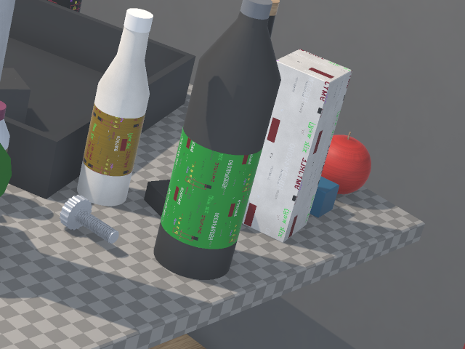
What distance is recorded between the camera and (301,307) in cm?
215.6

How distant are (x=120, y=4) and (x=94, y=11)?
78 mm

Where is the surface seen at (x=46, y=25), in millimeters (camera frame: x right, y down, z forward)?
(-274, -220, 1775)

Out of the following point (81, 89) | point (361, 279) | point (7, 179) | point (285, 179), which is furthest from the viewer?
point (361, 279)

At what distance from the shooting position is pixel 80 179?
142.3 centimetres

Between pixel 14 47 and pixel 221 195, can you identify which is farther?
pixel 14 47

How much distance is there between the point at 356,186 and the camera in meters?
1.568

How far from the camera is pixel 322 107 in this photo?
1.361 metres

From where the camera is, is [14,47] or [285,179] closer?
[285,179]

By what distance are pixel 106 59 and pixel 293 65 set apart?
464mm

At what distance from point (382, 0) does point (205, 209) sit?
2.507ft

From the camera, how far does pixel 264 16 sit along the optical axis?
121.8 cm

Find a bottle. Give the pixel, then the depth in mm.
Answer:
(219, 148), 1248 mm

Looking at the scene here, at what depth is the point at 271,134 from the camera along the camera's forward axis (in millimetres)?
1402

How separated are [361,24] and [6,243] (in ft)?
2.838

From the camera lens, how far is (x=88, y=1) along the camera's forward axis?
2.384m

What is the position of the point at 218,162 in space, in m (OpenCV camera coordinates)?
(-0.015, -0.012, 1.255)

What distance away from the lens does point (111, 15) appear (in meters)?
2.347
